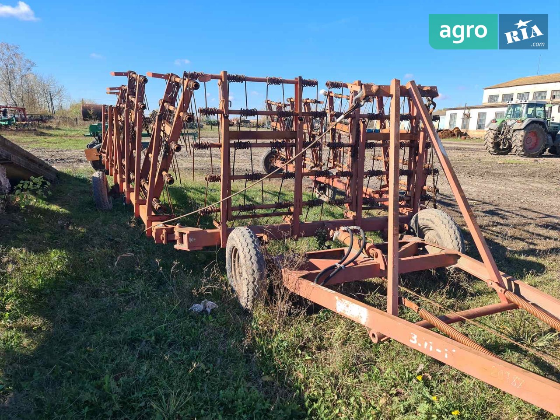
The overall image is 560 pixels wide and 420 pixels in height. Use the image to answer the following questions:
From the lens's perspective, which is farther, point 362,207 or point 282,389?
point 362,207

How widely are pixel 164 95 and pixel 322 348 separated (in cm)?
348

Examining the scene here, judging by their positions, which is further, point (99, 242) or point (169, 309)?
point (99, 242)

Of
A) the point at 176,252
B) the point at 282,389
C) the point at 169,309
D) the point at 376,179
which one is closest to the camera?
the point at 282,389

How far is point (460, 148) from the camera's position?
24.8 meters

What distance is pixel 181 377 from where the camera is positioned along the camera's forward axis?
2.84 m

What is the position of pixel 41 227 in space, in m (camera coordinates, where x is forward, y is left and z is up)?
(5.48, 3.60, -0.26)

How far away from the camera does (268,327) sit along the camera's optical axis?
11.2ft

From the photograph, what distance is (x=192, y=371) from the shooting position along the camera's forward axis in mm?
2889

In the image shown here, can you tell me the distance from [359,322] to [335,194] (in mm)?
6599

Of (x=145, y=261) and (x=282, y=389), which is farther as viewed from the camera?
(x=145, y=261)

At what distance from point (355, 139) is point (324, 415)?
124 inches

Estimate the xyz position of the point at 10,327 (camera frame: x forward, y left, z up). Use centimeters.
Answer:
(348, 258, -113)

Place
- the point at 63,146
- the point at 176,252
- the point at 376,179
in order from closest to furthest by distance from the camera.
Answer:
the point at 176,252 < the point at 376,179 < the point at 63,146

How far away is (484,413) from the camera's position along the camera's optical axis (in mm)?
2590

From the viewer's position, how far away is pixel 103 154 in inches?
298

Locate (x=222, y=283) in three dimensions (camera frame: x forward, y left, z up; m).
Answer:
(4.29, 0.67, -0.87)

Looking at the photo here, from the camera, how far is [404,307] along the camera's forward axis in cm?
390

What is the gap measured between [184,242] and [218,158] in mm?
11946

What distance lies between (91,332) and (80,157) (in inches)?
481

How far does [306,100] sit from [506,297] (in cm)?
584

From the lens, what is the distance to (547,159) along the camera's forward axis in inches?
719

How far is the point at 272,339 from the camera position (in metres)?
3.29
